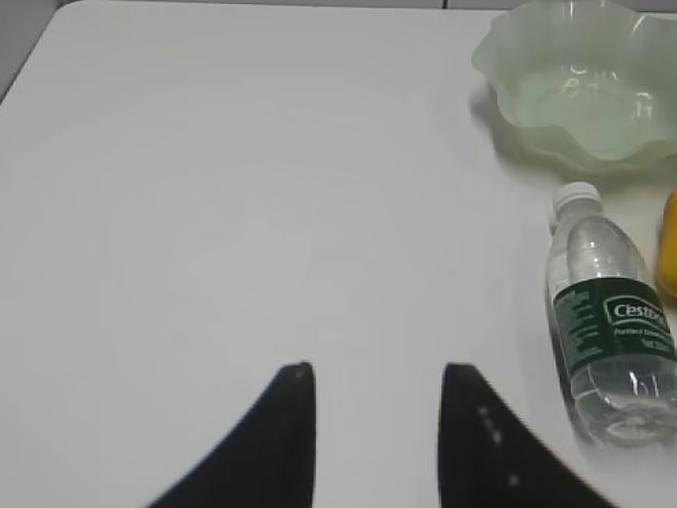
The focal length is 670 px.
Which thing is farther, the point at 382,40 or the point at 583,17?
the point at 382,40

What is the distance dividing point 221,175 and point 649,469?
0.349 meters

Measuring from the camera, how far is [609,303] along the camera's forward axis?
37.7cm

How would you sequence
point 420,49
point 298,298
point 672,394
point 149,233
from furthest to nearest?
point 420,49
point 149,233
point 298,298
point 672,394

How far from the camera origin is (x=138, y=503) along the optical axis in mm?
351

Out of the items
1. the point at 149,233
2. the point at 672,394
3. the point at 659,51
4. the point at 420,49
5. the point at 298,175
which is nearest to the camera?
the point at 672,394

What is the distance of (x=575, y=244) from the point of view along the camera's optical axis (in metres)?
0.422

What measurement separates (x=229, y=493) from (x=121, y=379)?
342 millimetres

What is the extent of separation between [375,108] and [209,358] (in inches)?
10.93

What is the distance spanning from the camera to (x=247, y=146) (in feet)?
1.777

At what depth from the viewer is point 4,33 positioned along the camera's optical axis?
0.580 metres

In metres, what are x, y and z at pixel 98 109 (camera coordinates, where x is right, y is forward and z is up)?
(-0.201, 0.570, 0.122)

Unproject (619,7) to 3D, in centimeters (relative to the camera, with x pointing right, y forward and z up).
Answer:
(25.1, 58.9, 22.1)

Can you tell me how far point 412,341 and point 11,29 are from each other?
449 mm

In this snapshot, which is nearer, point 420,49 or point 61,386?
point 61,386

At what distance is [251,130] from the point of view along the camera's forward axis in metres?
0.556

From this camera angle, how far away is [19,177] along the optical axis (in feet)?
1.681

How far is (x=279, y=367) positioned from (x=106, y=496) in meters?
0.113

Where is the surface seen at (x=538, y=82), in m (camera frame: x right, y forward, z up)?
(0.181, 0.599, 0.156)

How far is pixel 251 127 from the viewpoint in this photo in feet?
1.830

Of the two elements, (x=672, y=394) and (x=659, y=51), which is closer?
(x=672, y=394)

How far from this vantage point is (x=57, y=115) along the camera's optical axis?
565 millimetres

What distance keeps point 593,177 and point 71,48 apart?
481mm
